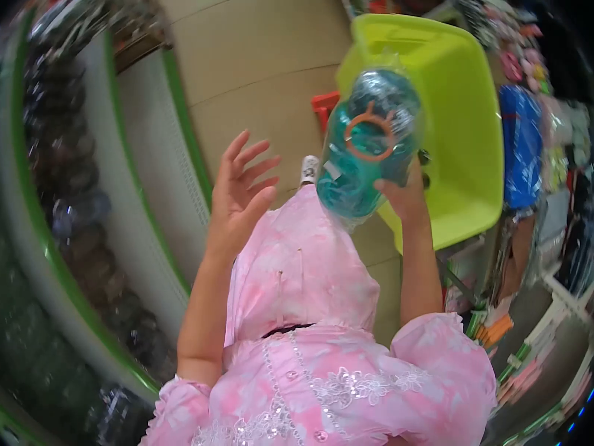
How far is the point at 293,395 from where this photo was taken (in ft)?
0.490

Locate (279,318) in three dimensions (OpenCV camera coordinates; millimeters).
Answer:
(-28, 157, 352)

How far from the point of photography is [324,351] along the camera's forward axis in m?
0.199

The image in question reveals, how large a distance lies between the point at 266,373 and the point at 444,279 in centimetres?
106.3

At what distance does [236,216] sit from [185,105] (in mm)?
1050

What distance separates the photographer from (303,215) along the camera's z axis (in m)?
0.703

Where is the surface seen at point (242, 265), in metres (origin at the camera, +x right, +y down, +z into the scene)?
(-0.139, 0.111, 0.570)

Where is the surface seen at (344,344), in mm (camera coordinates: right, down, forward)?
(51, 125, 209)

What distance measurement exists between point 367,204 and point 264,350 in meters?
0.221

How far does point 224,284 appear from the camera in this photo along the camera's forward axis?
29.4 centimetres

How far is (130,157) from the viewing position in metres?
0.926

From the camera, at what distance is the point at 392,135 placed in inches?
7.10

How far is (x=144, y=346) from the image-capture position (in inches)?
25.66

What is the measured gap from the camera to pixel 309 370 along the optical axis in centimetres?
17.5

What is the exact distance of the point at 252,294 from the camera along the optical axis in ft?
1.487
